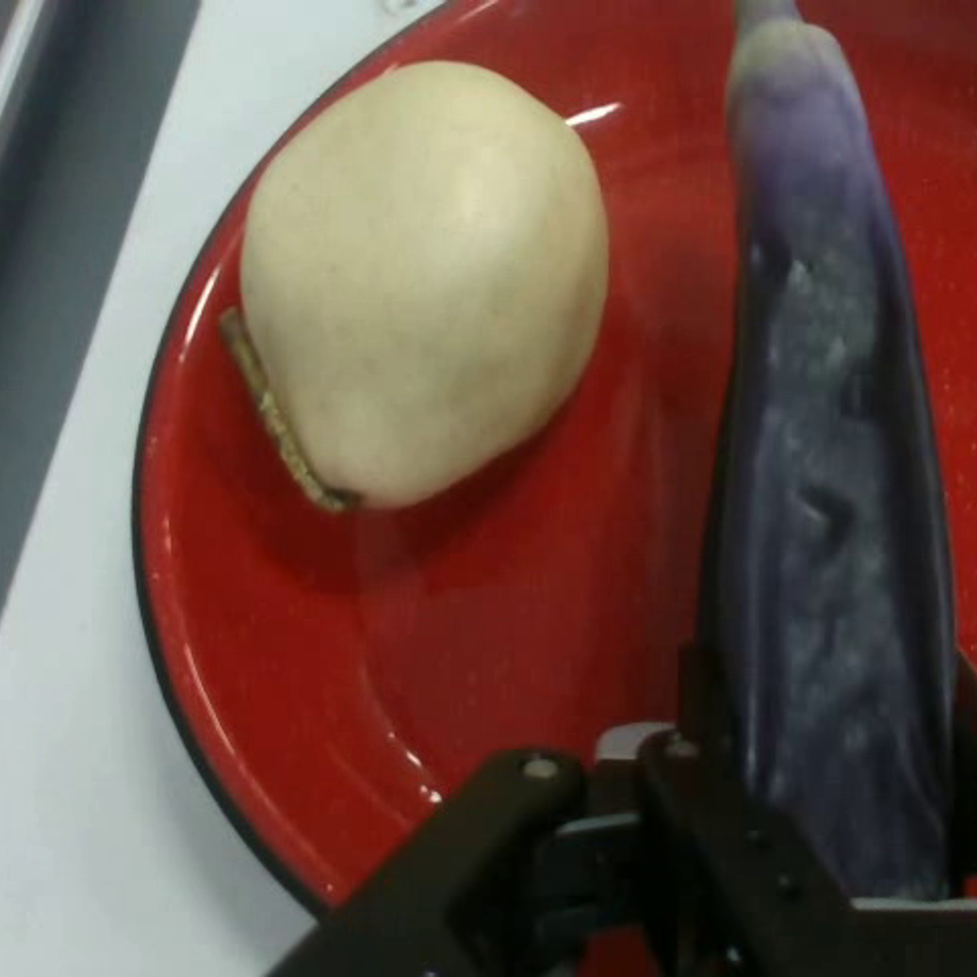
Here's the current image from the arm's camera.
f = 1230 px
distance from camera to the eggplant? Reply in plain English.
The depth is 16cm.
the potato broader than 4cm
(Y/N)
Y
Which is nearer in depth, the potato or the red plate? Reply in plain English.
The closer one is the potato.
